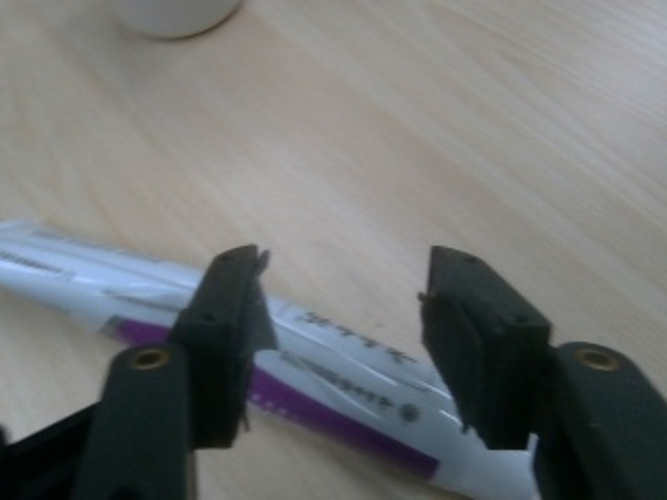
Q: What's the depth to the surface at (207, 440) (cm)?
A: The surface at (207, 440) sits about 7.2cm away.
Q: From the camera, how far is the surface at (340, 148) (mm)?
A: About 192mm from the camera.
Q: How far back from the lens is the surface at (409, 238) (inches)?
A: The camera is 6.8in from the surface at (409, 238).
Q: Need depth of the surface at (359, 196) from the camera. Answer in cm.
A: It's about 18.1cm away.
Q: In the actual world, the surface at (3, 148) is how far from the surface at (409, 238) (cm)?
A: My estimate is 18.7cm.
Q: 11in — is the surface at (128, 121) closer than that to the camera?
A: yes
